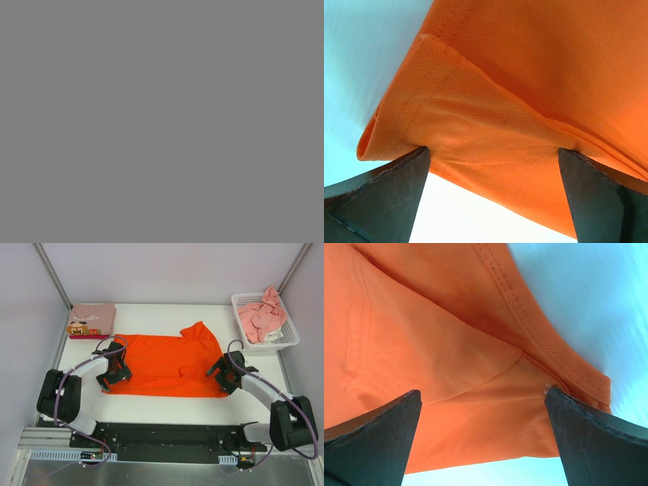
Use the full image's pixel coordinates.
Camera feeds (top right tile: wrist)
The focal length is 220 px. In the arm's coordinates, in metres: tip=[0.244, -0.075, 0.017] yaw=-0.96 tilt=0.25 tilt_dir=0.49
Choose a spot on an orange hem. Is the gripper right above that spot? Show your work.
Orange hem: pixel (492, 147)
Spot straight below the gripper: (494, 150)
Offset right in the image ≈ -0.001 m
Offset up in the image ≈ 0.008 m
Image right, in the arm's axes = (cos(yaw), sin(yaw)) = (cos(-0.96), sin(-0.96)) = (0.574, -0.819)
Image up, in the arm's axes = (-sin(yaw), cos(yaw)) = (0.819, 0.574)
Move = offset right · image right + offset up · image up = -0.001 · (0.574, -0.819) + 0.008 · (0.819, 0.574) = (0.006, 0.005) m
Target = tip + move = (0.244, -0.075) + (0.006, 0.005) = (0.250, -0.070) m
Length of the move = √(0.006² + 0.005²) = 0.008 m
Lined up (within 0.02 m)? 0.008 < 0.02, so yes
